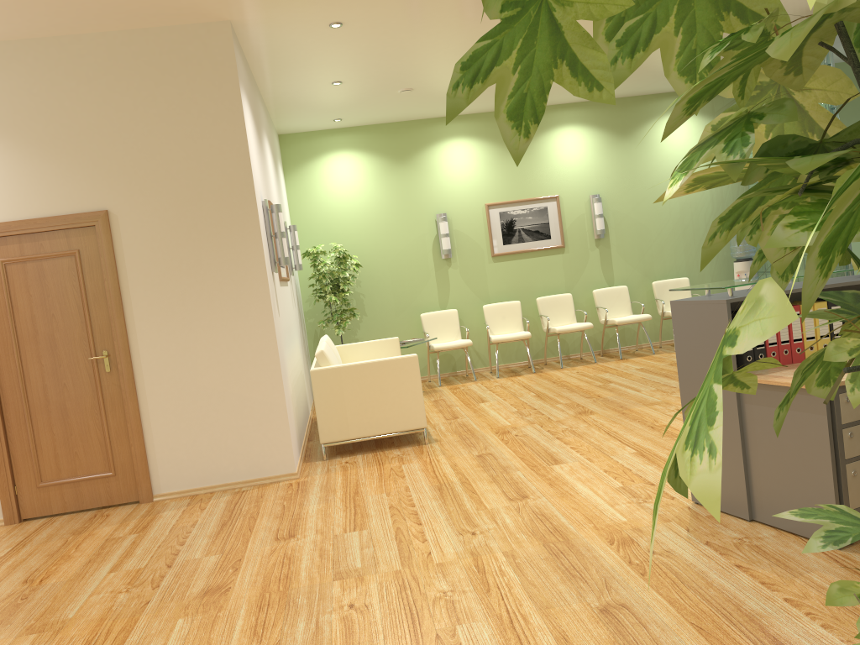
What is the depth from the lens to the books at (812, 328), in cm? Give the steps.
Edge pixels: (795, 305), (807, 356)
Real span across the line of sight ≈ 26.6 cm
Span in the image = √((807 - 795)² + (356 - 305)²) = 52 px
Focal length ≈ 740 px
Distance from the camera = focal length · real span / span in the image = 740 · 26.6 / 52 = 378.5 cm
